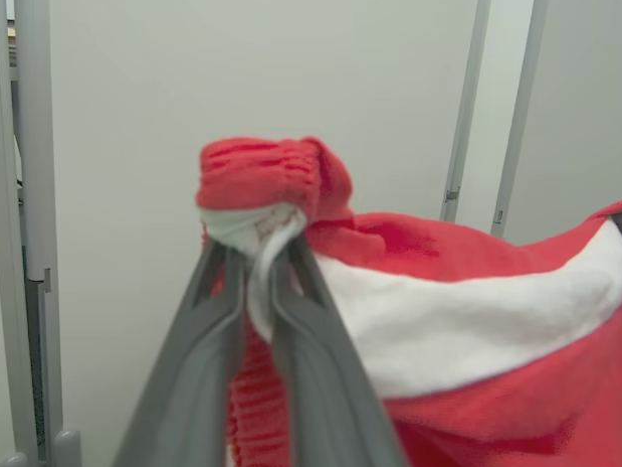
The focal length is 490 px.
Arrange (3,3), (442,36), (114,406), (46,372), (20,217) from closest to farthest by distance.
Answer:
1. (3,3)
2. (20,217)
3. (46,372)
4. (114,406)
5. (442,36)

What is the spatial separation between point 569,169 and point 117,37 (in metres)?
0.828

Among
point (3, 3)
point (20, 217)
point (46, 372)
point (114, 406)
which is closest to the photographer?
point (3, 3)

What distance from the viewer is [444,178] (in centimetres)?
120.0

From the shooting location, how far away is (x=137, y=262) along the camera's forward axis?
70.2 centimetres

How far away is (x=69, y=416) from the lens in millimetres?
702

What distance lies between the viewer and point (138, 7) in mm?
595

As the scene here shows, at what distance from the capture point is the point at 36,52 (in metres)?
0.529

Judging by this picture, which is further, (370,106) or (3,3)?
(370,106)

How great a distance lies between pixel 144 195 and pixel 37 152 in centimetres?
15.6

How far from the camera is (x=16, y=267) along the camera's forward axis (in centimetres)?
58.4

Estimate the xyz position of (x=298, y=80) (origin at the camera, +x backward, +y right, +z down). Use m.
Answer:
(-0.814, -0.020, -0.258)

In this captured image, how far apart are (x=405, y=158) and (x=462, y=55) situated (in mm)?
282

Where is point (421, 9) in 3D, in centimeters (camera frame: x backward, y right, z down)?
(-98.0, 22.3, -45.2)

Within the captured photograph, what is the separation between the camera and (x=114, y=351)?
2.363ft

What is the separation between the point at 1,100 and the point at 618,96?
39.28 inches

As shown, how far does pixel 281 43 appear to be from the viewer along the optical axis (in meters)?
0.769

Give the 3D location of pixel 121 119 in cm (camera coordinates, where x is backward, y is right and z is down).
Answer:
(-62.4, -25.1, -15.1)

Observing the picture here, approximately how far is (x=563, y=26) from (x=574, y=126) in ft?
0.641

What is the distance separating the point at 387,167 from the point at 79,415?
730 mm

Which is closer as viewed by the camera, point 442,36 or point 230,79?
point 230,79

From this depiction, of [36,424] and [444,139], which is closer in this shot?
[36,424]

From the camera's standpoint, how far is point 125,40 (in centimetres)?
59.5
